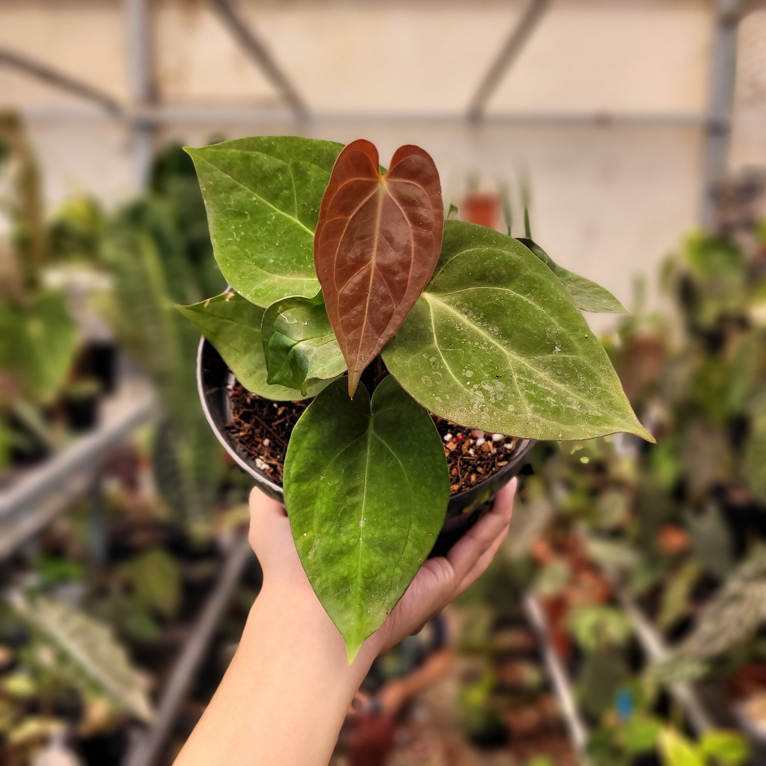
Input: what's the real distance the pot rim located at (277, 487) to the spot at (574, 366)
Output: 12.6 centimetres.
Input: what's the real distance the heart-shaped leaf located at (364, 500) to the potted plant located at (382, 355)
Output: 5.3 centimetres.
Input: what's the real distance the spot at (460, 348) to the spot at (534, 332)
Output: 2.6 centimetres.
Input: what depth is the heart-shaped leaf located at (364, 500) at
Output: 30.6 centimetres.
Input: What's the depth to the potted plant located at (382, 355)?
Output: 30.3 centimetres.
